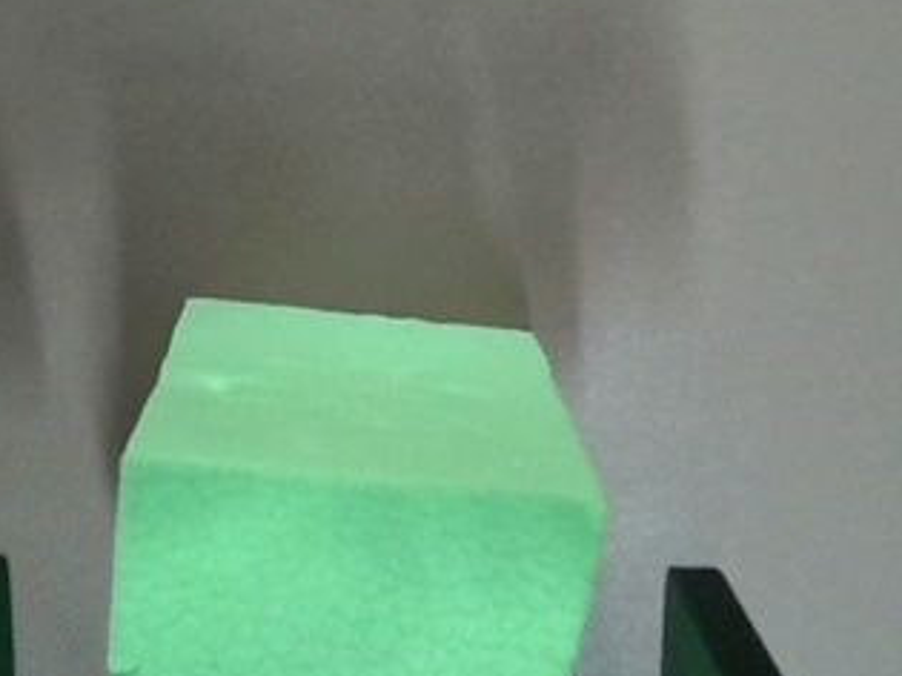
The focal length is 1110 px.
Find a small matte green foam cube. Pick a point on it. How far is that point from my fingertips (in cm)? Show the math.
Where the fingertips would meet: at (340, 624), depth ≈ 16.4 cm
Small matte green foam cube: at (359, 537), depth ≈ 13.5 cm
Forward = object depth − fingertip depth = 13.5 − 16.4 = -2.9 cm
Right of the fingertips ≈ 0.4 cm
Down from the fingertips ≈ -2.2 cm
Straight-line distance = √(forward² + right² + down²) = √((-2.9)² + 0.4² + (-2.2)²) = 3.7 cm
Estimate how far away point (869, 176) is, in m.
0.191
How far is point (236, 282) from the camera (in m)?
0.190
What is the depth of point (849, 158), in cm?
19.1
